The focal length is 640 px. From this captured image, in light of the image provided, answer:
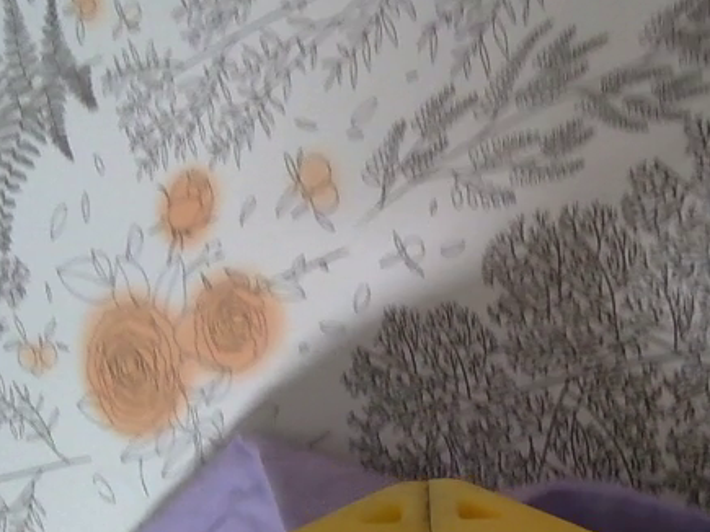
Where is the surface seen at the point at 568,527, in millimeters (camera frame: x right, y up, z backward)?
(25, -31, -72)

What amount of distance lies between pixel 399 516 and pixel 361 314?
9.8 cm

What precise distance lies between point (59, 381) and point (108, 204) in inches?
2.52

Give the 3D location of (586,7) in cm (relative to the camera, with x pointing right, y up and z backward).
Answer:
(5.5, 6.2, -14.6)

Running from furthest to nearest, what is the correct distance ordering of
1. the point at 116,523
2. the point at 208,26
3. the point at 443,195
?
1. the point at 116,523
2. the point at 208,26
3. the point at 443,195

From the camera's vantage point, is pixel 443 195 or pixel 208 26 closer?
pixel 443 195

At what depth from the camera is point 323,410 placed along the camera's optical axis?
0.594 feet

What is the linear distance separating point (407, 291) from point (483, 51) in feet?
0.21

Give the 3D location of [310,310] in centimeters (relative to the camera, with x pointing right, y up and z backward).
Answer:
(-1.2, -1.3, -18.2)

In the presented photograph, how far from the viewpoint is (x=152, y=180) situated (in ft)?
0.68

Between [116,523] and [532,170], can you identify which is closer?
[532,170]

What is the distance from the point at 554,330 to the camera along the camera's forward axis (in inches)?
5.97

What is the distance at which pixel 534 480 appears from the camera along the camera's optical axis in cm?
15.5

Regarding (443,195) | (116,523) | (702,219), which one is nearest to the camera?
(702,219)

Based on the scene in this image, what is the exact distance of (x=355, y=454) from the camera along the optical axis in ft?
0.58

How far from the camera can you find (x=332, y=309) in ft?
0.59

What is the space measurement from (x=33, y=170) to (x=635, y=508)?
0.710ft

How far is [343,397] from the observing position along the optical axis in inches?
7.01

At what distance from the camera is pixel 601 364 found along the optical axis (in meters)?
0.15

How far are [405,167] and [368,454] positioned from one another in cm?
7.9

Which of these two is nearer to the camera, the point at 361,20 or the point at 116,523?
the point at 361,20

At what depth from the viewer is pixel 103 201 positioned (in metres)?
0.22
